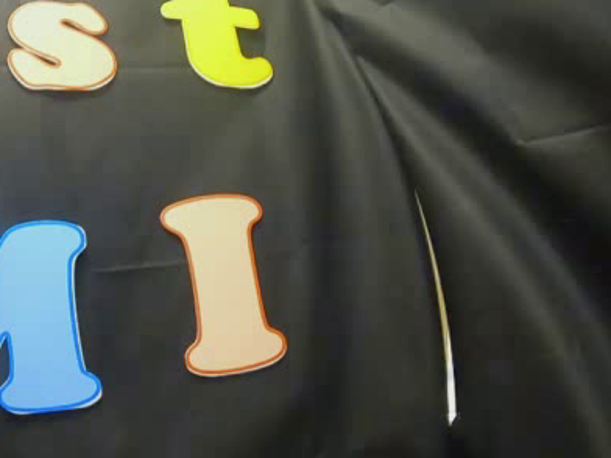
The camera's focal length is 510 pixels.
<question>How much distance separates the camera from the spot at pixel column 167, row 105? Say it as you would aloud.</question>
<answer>Eighty-seven centimetres</answer>
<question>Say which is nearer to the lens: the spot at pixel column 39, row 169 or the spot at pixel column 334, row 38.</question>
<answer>The spot at pixel column 39, row 169</answer>
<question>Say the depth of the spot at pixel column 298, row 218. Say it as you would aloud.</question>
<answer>Ninety-two centimetres</answer>
